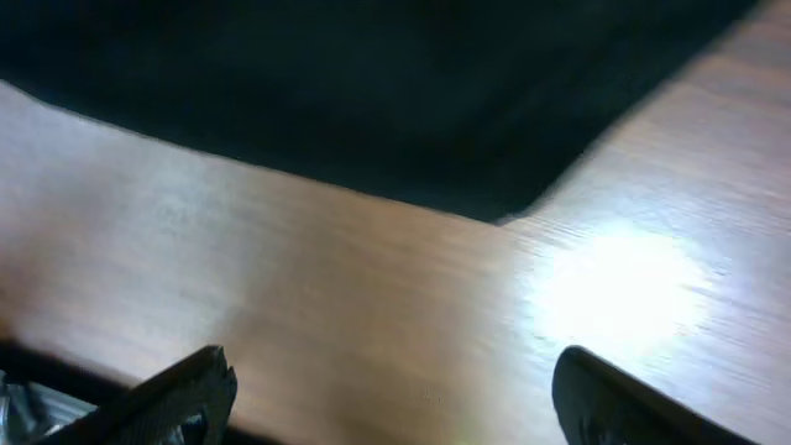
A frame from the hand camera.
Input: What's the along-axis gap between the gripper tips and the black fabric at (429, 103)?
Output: ~84 mm
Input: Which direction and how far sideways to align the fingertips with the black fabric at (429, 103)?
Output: right 14 mm
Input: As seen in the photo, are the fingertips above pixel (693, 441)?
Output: yes
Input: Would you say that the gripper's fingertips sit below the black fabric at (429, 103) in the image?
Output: yes
